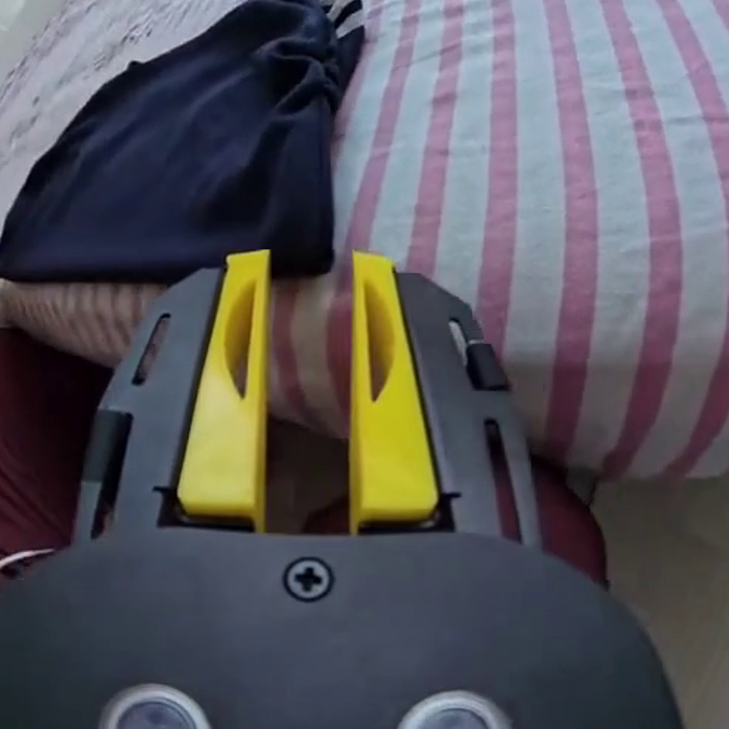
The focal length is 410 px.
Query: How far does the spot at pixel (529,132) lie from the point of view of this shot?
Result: 19.8 centimetres
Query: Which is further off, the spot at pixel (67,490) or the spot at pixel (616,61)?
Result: the spot at pixel (67,490)
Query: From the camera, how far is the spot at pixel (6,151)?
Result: 77.4 centimetres
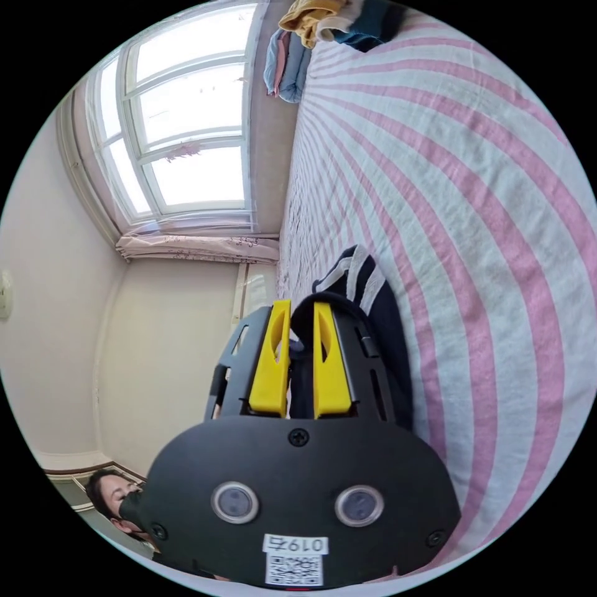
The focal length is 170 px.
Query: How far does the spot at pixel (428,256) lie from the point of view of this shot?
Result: 10.2 centimetres
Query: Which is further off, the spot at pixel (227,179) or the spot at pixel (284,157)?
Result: the spot at pixel (227,179)
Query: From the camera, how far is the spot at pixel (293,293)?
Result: 99.5 centimetres
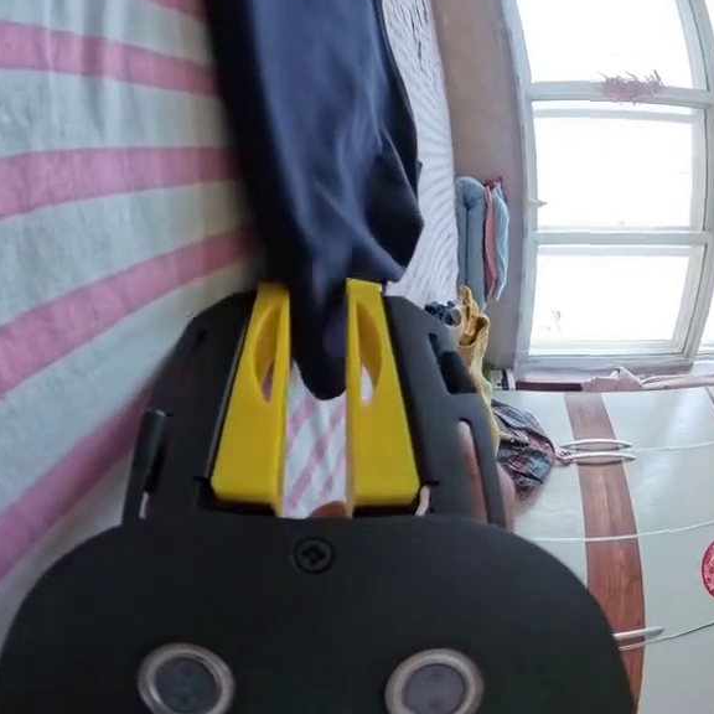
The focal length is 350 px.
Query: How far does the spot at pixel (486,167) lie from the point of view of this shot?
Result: 180.0 centimetres
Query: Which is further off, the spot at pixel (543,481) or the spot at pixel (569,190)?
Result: the spot at pixel (569,190)
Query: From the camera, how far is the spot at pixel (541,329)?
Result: 235.2 centimetres
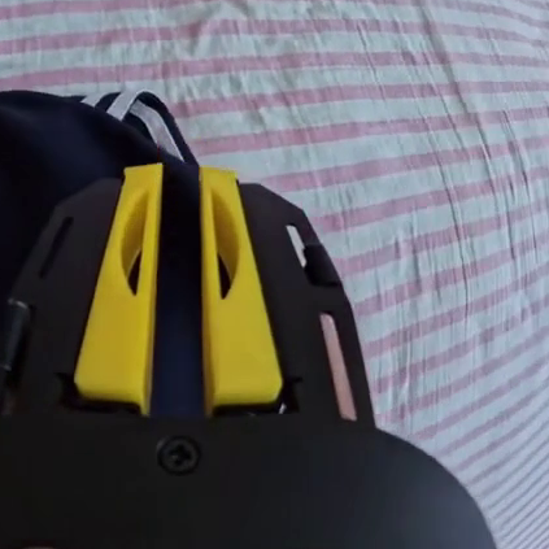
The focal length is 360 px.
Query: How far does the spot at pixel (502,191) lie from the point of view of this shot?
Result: 39.4 centimetres
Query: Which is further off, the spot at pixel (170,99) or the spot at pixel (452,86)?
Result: the spot at pixel (452,86)
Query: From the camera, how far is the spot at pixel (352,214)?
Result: 32.6 centimetres
